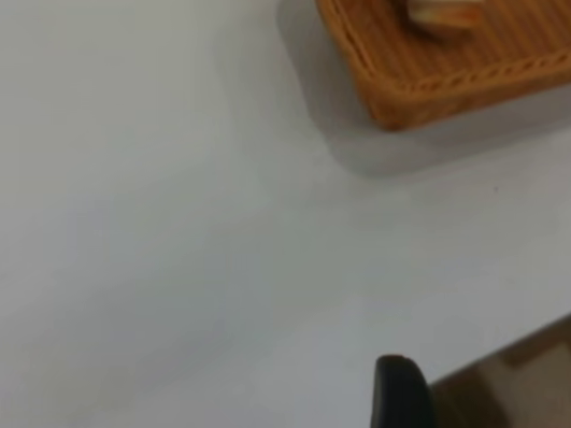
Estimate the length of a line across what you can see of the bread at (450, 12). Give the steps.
Actual size: about 5.6 cm
Edges: (409, 12), (482, 12)
Size in pixels = 482 - 409 = 73 px
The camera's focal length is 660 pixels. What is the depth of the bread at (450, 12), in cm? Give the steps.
Depth = focal length * actual size / size in pixels = 660 * 5.6 / 73 = 50.6 cm
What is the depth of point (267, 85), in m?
0.511
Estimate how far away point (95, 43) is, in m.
0.528
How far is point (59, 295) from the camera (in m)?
0.421
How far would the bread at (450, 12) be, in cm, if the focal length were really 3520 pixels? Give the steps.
Depth = focal length * actual size / size in pixels = 3520 * 5.6 / 73 = 270.0 cm
